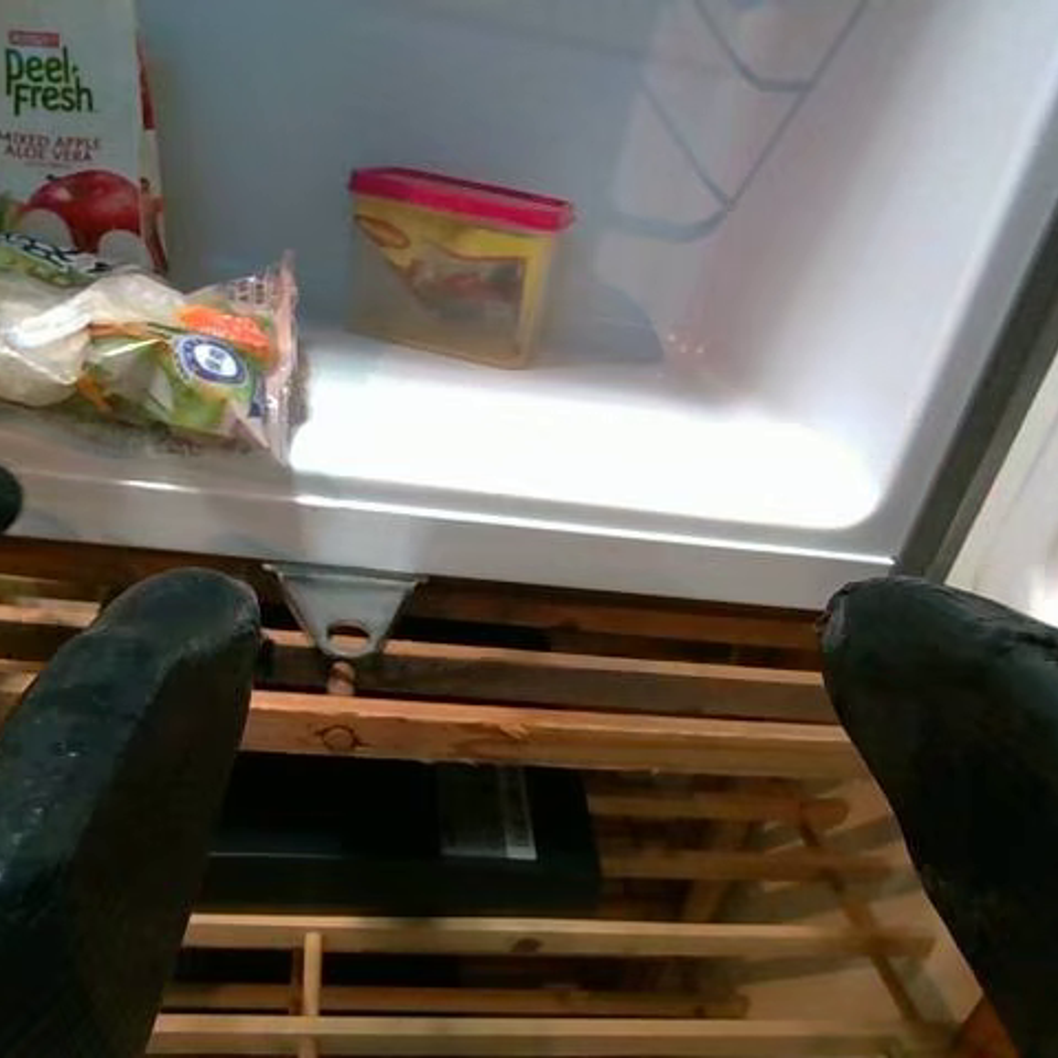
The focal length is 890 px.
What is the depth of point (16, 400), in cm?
25.2
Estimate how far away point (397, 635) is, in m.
0.29
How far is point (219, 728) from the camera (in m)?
0.08
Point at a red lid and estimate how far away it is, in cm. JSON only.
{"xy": [404, 186], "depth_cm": 37.6}
